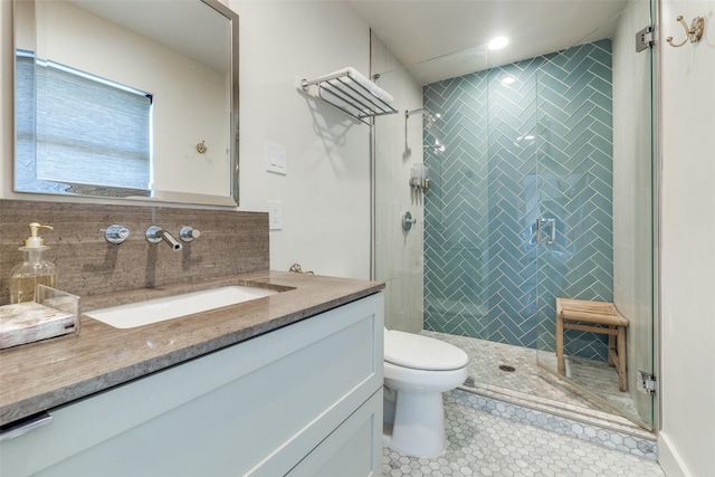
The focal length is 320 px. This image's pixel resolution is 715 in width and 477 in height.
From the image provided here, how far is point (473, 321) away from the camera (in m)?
2.53

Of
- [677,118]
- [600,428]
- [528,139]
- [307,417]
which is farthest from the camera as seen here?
[528,139]

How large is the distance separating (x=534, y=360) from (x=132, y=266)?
2.55 meters

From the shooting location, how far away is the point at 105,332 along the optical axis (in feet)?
1.79

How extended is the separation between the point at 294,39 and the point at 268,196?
785 millimetres

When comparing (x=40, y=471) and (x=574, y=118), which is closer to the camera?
(x=40, y=471)

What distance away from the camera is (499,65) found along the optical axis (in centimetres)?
270

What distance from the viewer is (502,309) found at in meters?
2.66

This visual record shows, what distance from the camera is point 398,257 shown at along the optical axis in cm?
247

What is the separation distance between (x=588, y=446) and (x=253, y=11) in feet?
8.04

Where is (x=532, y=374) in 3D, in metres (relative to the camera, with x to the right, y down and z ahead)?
(1.16, 0.90, 2.12)

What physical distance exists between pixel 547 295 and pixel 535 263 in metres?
0.26

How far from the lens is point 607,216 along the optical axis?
7.38ft

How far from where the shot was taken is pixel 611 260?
2.23 metres

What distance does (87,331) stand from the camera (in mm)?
552

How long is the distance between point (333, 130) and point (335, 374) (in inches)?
54.7

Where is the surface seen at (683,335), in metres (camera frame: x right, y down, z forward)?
(1.24, 0.37, 1.22)

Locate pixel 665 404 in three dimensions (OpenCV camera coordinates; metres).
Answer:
(1.33, 0.72, 1.38)

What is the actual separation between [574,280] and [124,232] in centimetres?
272

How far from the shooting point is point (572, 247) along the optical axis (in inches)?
92.6

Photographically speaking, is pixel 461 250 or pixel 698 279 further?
pixel 461 250

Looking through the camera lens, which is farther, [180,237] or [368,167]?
[368,167]

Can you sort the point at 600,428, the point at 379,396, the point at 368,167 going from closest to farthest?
the point at 379,396
the point at 600,428
the point at 368,167
